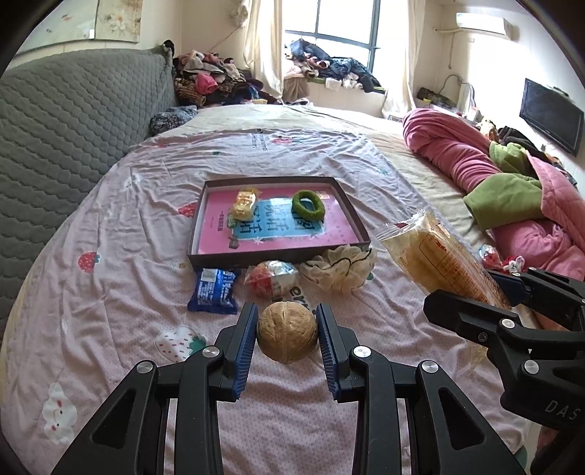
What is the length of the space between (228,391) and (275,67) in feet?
9.694

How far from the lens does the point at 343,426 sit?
0.619 ft

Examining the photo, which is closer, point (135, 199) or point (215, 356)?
point (215, 356)

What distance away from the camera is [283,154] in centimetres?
66.9

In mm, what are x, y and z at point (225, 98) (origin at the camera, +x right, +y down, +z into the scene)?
(-549, -1274, 1543)

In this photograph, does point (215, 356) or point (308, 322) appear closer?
point (215, 356)

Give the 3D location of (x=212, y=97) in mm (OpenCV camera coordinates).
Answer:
(-644, -1253, 1474)

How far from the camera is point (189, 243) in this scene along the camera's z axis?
0.349m

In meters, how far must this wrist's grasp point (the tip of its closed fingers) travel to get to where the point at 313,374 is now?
0.159

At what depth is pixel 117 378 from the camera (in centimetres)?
18.7

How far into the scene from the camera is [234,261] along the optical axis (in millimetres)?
350

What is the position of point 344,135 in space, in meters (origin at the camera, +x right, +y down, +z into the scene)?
(0.247, -0.520, 0.922)

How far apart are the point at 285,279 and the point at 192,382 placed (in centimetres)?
25.4

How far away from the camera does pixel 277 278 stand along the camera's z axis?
0.305 meters

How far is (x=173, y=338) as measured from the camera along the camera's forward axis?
252 millimetres

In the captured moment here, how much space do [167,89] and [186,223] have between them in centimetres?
147.8

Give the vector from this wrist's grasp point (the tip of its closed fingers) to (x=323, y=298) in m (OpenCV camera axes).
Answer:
(0.048, 0.039, 0.194)

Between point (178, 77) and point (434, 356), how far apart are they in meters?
2.216

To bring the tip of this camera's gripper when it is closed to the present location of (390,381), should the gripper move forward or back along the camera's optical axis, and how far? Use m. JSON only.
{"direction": "back", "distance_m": 0.072}

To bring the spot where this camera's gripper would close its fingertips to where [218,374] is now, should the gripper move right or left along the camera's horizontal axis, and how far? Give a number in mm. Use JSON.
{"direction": "left", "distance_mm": 25}

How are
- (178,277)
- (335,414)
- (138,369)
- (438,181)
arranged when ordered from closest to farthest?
(138,369), (335,414), (178,277), (438,181)

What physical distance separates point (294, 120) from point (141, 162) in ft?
2.817

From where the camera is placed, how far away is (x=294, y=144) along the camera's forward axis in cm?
77.1

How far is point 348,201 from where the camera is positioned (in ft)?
1.541

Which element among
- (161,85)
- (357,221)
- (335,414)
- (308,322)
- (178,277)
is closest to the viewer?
(308,322)

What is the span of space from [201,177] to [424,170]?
0.826m

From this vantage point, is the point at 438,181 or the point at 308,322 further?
the point at 438,181
